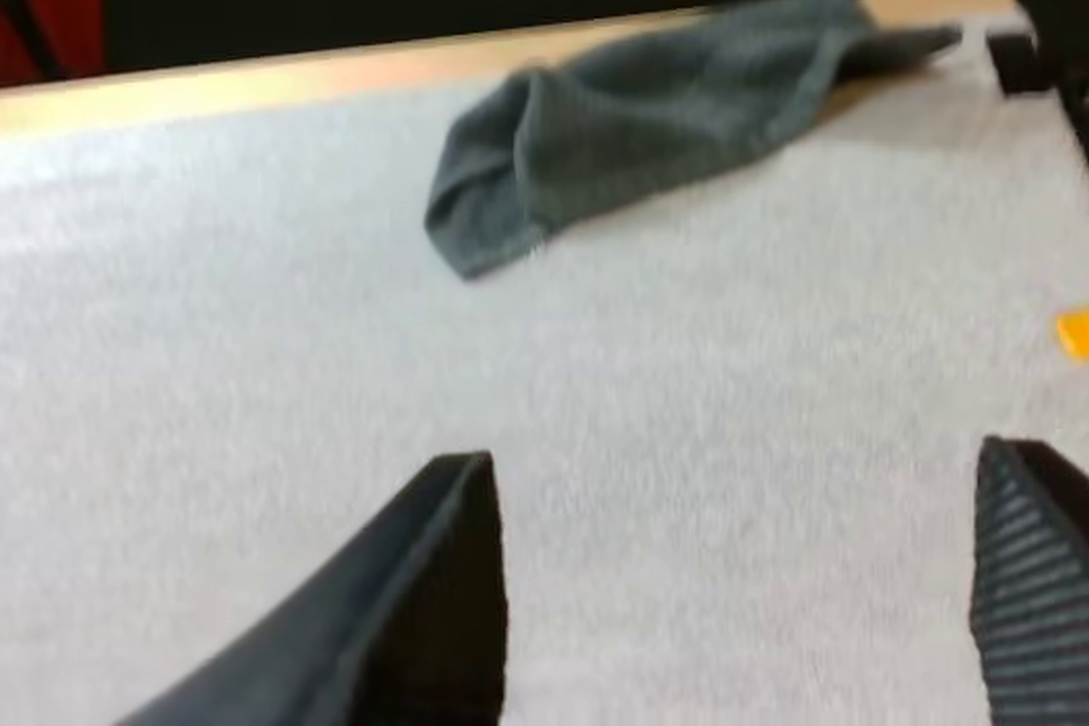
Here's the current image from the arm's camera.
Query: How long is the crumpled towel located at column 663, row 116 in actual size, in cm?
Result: 25.9 centimetres, roughly.
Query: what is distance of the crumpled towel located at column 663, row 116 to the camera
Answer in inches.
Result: 25.3 inches, roughly.
